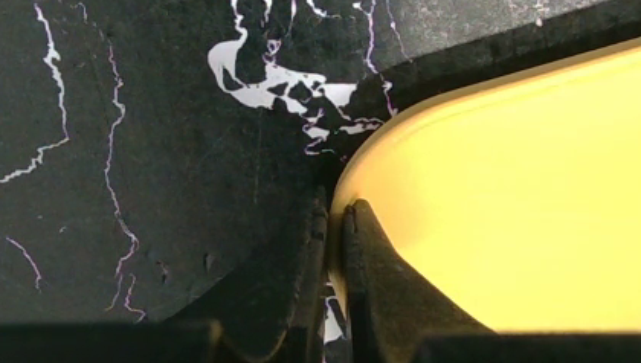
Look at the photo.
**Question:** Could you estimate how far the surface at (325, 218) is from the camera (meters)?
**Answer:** 0.129

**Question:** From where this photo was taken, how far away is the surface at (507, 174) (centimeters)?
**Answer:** 14.9

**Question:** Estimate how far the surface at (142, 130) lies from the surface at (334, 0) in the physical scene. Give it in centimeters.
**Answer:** 5.0

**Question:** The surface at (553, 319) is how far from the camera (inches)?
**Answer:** 6.8

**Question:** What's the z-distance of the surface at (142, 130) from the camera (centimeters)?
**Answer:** 14.4

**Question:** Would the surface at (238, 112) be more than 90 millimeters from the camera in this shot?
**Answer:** yes

